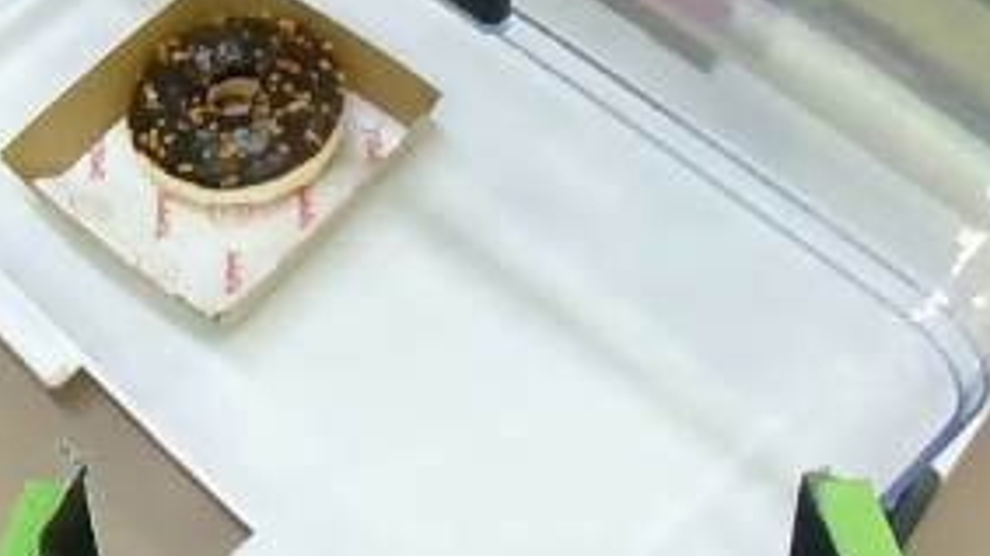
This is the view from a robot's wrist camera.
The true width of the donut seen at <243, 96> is 0.092 m.
